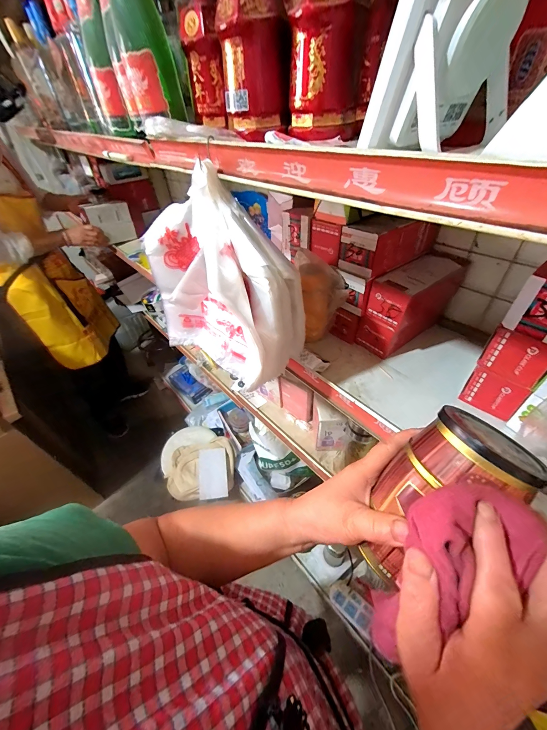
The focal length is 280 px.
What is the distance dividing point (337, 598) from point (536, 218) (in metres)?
1.16

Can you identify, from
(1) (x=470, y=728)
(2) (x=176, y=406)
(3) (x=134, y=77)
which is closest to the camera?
(1) (x=470, y=728)

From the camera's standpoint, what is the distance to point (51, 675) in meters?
0.13

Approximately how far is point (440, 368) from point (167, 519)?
49.1 cm

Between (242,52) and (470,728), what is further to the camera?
(242,52)

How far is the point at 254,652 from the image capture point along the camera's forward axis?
0.646 feet

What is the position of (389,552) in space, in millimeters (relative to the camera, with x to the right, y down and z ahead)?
(90, 145, 216)

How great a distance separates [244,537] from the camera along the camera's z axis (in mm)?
276

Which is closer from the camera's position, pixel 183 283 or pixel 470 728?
pixel 470 728

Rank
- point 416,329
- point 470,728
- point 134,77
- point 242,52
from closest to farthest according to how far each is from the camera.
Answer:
point 470,728 → point 242,52 → point 134,77 → point 416,329

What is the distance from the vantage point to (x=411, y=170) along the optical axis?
191mm

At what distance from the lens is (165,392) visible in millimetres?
1865

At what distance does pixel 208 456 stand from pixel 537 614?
3.813 feet

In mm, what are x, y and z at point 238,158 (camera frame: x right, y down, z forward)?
(-38, -221, 300)

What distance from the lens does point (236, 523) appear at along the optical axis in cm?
28.8

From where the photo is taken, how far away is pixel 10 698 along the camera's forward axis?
0.391 ft

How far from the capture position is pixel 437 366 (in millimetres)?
506

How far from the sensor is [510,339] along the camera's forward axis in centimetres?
35.8

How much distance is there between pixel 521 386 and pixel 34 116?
155.5 cm

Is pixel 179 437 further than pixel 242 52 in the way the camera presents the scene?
Yes

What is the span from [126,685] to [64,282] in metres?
1.36

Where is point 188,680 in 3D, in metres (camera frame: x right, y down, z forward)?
(-0.050, 0.186, 0.165)

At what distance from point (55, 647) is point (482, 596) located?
22.2cm
